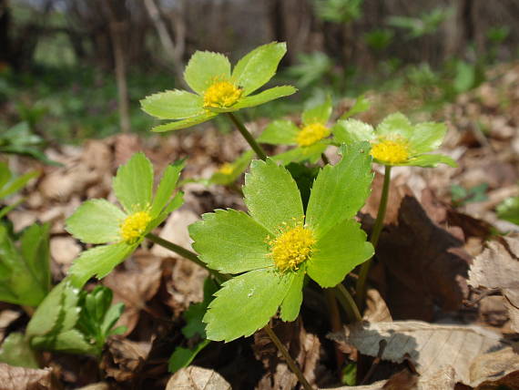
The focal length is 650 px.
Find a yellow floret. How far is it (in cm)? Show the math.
Location: (291, 247)
Edges: (276, 266), (309, 229)
Span in pixels = √((309 − 276)² + (266 − 229)²) = 50 px
True span ≈ 1.0 cm
Distance from the camera = focal length × true span ÷ span in pixels = 650 × 1.0 ÷ 50 = 13.0 cm
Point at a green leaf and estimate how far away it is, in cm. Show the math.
Location: (340, 189)
Edges: (315, 231), (368, 144)
Span in pixels = √((368 − 315)² + (231 − 144)²) = 102 px
True span ≈ 2.0 cm
Distance from the camera = focal length × true span ÷ span in pixels = 650 × 2.0 ÷ 102 = 12.7 cm
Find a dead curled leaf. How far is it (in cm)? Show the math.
Location: (427, 348)
Edges: (340, 337), (518, 364)
Span in pixels = √((518 − 340)² + (364 − 337)²) = 180 px
True span ≈ 4.1 cm
Distance from the camera = focal length × true span ÷ span in pixels = 650 × 4.1 ÷ 180 = 14.8 cm
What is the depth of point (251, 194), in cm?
13.8
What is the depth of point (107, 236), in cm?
15.7
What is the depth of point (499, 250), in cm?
14.7
